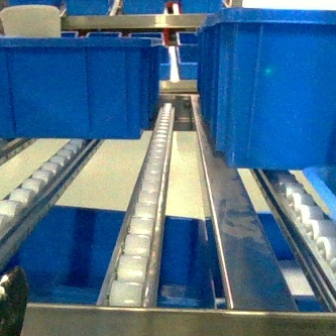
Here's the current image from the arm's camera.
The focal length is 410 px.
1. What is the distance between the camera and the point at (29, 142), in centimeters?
About 78.9 centimeters
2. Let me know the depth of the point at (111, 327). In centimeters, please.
About 22.1 centimeters
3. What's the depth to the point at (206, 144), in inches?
About 23.0 inches
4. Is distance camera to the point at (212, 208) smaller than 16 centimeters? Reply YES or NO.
NO
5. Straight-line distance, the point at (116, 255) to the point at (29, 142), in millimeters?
About 516 millimeters
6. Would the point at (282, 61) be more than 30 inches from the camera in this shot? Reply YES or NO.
NO
